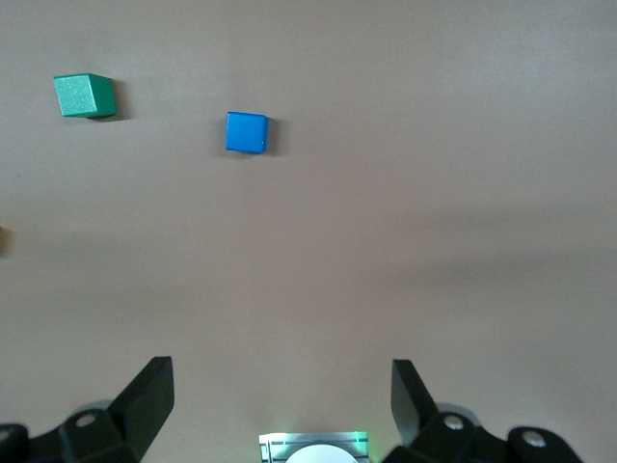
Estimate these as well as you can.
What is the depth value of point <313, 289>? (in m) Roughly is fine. Approximately 0.59 metres.
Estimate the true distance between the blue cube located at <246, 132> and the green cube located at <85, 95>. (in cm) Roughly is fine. That's roughly 21 centimetres.
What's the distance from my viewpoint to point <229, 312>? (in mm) Estimated at 606 millimetres.
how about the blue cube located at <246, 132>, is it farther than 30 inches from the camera no
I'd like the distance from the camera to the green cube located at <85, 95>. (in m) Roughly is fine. Estimated at 0.48 metres.
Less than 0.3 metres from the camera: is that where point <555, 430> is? no
